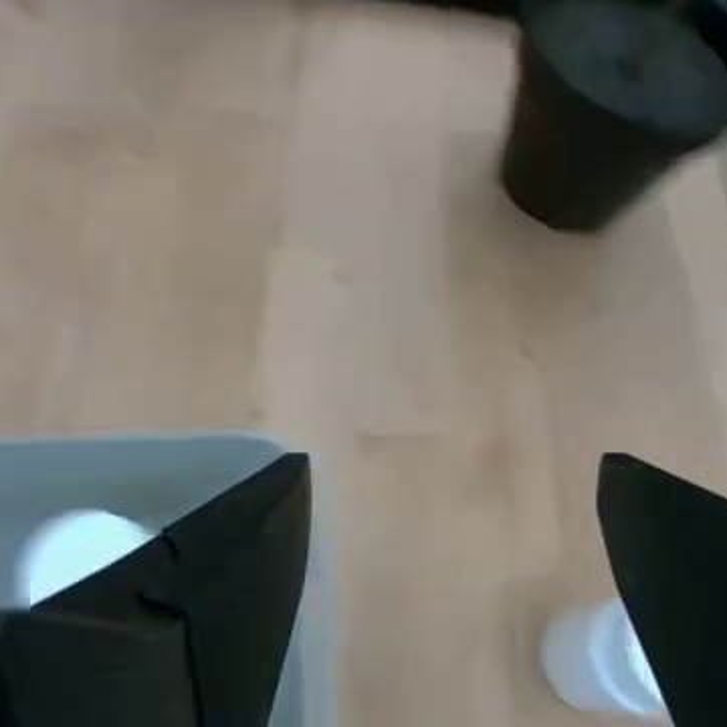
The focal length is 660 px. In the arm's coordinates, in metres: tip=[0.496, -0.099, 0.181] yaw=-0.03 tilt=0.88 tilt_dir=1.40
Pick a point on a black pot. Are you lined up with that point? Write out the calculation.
Black pot: at (606, 118)
Going straight down, the gripper lands at: (339, 628)
Offset right in the image: about 0.100 m
Offset up in the image: about 0.201 m
Image right, in the arm's axes = (cos(yaw), sin(yaw)) = (cos(-0.03), sin(-0.03)) = (1.000, -0.030)
Image up, in the arm's axes = (-sin(yaw), cos(yaw)) = (0.030, 1.000)
Move = offset right * image right + offset up * image up = 0.100 * (1.000, -0.030) + 0.201 * (0.030, 1.000) = (0.106, 0.198) m
Goal = tip + move = (0.496, -0.099) + (0.106, 0.198) = (0.602, 0.099) m
Length of the move = sqrt(0.106^2 + 0.198^2) = 0.225 m
Lined up (within 0.02 m)? 0.225 >= 0.02, so no
